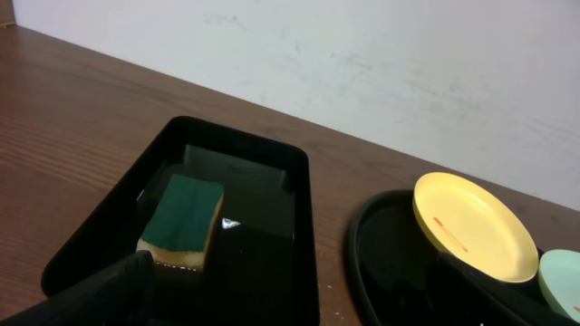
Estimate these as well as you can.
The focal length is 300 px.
To approach the green sponge from its side facing away from the gripper, should you come in from the right or left, in the camera's view?
1. left
2. right
1
Splitting the photo down the middle, which half would be wrong to throw away if the green sponge is needed, right or left?
1. right
2. left
2
Measuring sideways from the yellow plate @ 472,227, which edge of the frame, right or left, could a ruler reach in the shortest distance?
1. right
2. left
1
